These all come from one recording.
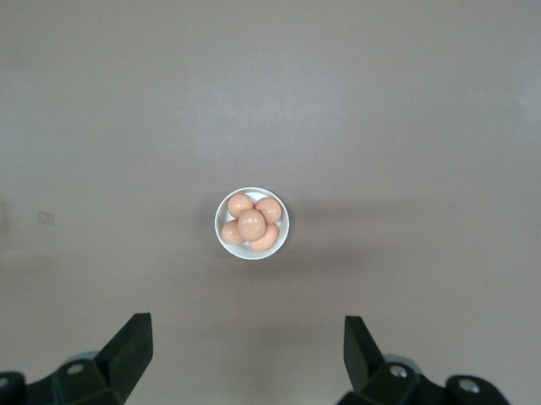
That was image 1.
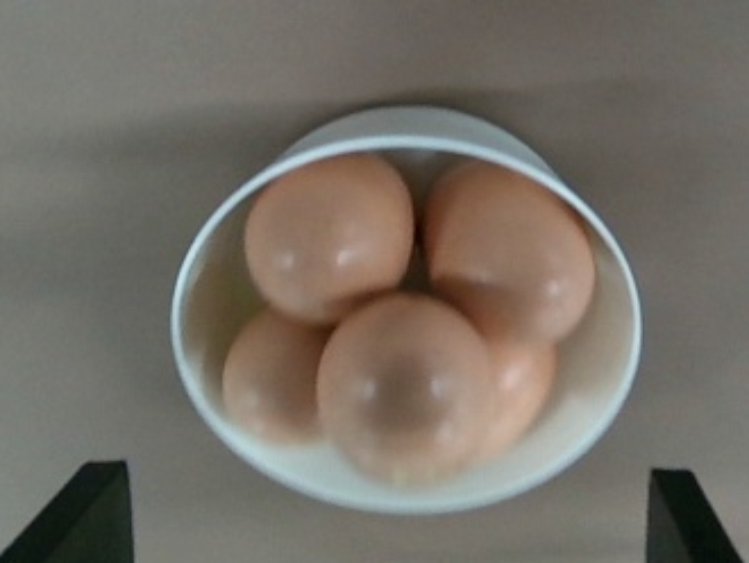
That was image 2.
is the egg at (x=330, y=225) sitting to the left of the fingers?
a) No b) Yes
b
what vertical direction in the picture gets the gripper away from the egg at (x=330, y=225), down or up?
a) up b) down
b
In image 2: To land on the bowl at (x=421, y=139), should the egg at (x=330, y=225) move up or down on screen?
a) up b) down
a
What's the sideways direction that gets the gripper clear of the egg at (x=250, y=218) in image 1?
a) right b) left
a
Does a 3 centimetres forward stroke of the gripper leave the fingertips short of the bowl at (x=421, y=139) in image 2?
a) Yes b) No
a
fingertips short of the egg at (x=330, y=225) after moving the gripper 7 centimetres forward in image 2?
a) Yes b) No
b
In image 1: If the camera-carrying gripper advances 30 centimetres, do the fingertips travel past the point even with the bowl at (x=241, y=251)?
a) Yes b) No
b
